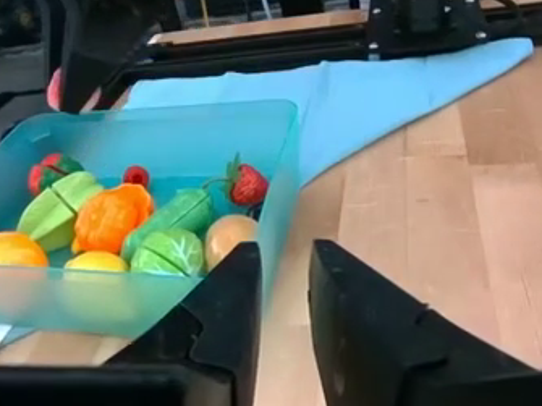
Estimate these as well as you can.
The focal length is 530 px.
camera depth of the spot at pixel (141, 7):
28 cm
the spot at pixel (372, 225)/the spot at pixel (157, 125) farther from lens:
the spot at pixel (157, 125)
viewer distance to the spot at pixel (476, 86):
49 cm
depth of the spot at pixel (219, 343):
7 cm
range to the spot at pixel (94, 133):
46 cm
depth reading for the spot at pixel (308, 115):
50 cm
